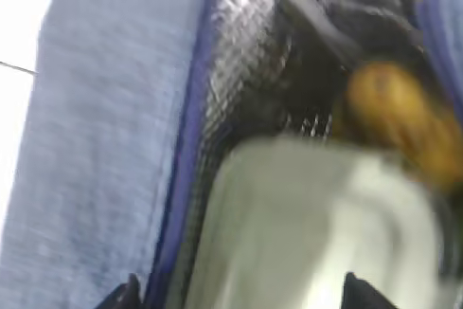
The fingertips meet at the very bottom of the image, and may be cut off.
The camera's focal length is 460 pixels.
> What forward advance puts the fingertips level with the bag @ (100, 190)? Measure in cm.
It's 2.4 centimetres.
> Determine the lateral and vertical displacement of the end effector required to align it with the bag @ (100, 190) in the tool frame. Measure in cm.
Needs 3.9 centimetres to the left and 2.4 centimetres up to point at the bag @ (100, 190).
